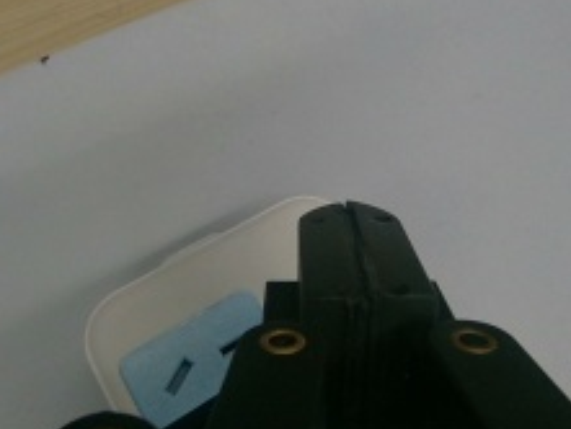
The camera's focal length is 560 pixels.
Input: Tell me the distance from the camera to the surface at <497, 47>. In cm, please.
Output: About 20.8 centimeters
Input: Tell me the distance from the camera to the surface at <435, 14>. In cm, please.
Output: About 21.1 centimeters
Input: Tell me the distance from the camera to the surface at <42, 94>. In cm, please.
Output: About 18.0 centimeters
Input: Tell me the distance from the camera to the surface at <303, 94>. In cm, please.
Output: About 19.1 centimeters
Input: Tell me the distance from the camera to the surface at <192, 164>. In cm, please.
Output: About 17.6 centimeters
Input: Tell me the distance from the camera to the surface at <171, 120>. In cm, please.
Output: About 18.2 centimeters
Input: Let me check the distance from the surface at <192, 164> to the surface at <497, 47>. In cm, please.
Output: About 12.2 centimeters
